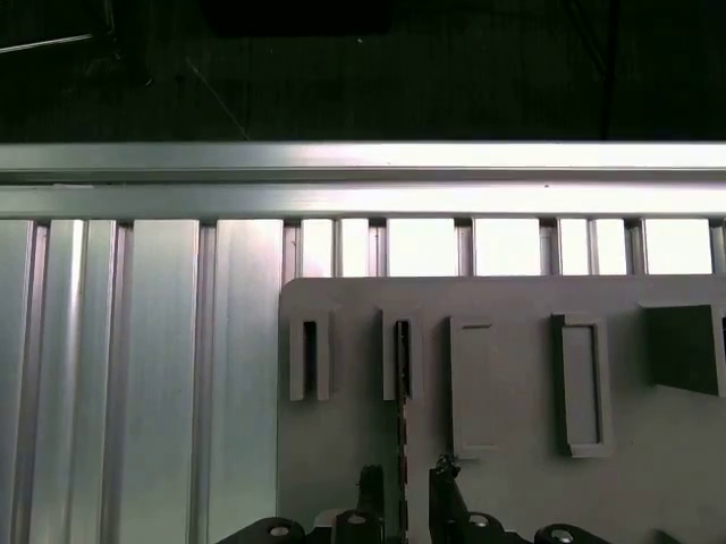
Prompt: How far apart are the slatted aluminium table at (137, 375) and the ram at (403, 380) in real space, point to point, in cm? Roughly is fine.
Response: 12

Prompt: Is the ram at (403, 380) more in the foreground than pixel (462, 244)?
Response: yep

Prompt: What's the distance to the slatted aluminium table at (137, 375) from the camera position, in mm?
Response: 199

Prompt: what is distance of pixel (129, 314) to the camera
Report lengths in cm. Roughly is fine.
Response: 20

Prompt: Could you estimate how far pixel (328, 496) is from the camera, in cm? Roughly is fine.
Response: 19

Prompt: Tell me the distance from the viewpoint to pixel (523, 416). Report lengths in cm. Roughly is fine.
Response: 19

